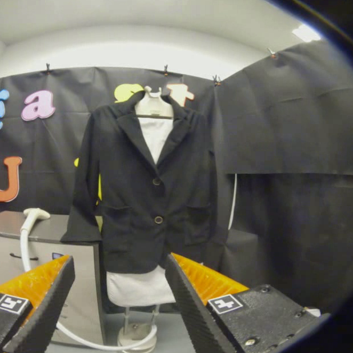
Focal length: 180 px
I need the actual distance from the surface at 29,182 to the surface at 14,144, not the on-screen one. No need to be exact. 162 millimeters
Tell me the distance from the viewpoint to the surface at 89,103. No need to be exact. 485 millimeters
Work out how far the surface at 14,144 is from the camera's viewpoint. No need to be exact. 408 millimeters
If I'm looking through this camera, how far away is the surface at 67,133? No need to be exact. 455 millimeters
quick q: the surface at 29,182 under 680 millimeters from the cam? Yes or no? Yes
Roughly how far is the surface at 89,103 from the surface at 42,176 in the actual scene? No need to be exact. 300 millimeters
